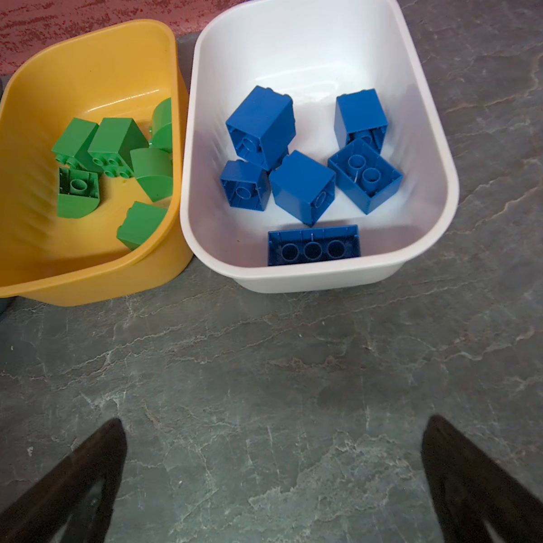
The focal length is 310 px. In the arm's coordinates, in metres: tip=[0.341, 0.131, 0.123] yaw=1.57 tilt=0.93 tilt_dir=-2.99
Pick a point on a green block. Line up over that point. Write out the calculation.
Green block: pixel (144, 219)
Spot straight below the gripper: (303, 428)
Offset right in the image: about -0.110 m
Offset up in the image: about 0.136 m
Image right, in the arm's axes = (cos(yaw), sin(yaw)) = (cos(1.57), sin(1.57)) = (0.001, 1.000)
Image up, in the arm's axes = (-sin(yaw), cos(yaw)) = (-1.000, 0.001)
Move = offset right * image right + offset up * image up = -0.110 * (0.001, 1.000) + 0.136 * (-1.000, 0.001) = (-0.136, -0.110) m
New position = tip + move = (0.341, 0.131) + (-0.136, -0.110) = (0.205, 0.021) m
Distance to move = sqrt((-0.136)^2 + (-0.110)^2) = 0.175 m
Lined up already (within 0.02 m)? 0.175 >= 0.02, so no
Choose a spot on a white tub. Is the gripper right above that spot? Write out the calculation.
White tub: pixel (318, 50)
Spot straight below the gripper: (303, 428)
Offset right in the image: about 0.036 m
Offset up in the image: about 0.306 m
Image right, in the arm's axes = (cos(yaw), sin(yaw)) = (cos(1.57), sin(1.57)) = (0.001, 1.000)
Image up, in the arm's axes = (-sin(yaw), cos(yaw)) = (-1.000, 0.001)
Move = offset right * image right + offset up * image up = 0.036 * (0.001, 1.000) + 0.306 * (-1.000, 0.001) = (-0.306, 0.036) m
New position = tip + move = (0.341, 0.131) + (-0.306, 0.036) = (0.035, 0.167) m
Distance to move = sqrt((-0.306)^2 + 0.036^2) = 0.308 m
Lined up (within 0.02 m)? 0.308 >= 0.02, so no
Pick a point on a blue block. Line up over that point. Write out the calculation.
Blue block: pixel (261, 123)
Spot straight below the gripper: (303, 428)
Offset right in the image: about -0.011 m
Offset up in the image: about 0.176 m
Image right, in the arm's axes = (cos(yaw), sin(yaw)) = (cos(1.57), sin(1.57)) = (0.001, 1.000)
Image up, in the arm's axes = (-sin(yaw), cos(yaw)) = (-1.000, 0.001)
Move = offset right * image right + offset up * image up = -0.011 * (0.001, 1.000) + 0.176 * (-1.000, 0.001) = (-0.176, -0.011) m
New position = tip + move = (0.341, 0.131) + (-0.176, -0.011) = (0.165, 0.120) m
Distance to move = sqrt((-0.176)^2 + (-0.011)^2) = 0.176 m
Lined up already (within 0.02 m)? 0.176 >= 0.02, so no
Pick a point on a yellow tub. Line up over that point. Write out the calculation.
Yellow tub: pixel (35, 255)
Spot straight below the gripper: (303, 428)
Offset right in the image: about -0.220 m
Offset up in the image: about 0.127 m
Image right, in the arm's axes = (cos(yaw), sin(yaw)) = (cos(1.57), sin(1.57)) = (0.001, 1.000)
Image up, in the arm's axes = (-sin(yaw), cos(yaw)) = (-1.000, 0.001)
Move = offset right * image right + offset up * image up = -0.220 * (0.001, 1.000) + 0.127 * (-1.000, 0.001) = (-0.127, -0.220) m
New position = tip + move = (0.341, 0.131) + (-0.127, -0.220) = (0.214, -0.089) m
Distance to move = sqrt((-0.127)^2 + (-0.220)^2) = 0.254 m
Lined up already (within 0.02 m)? 0.254 >= 0.02, so no
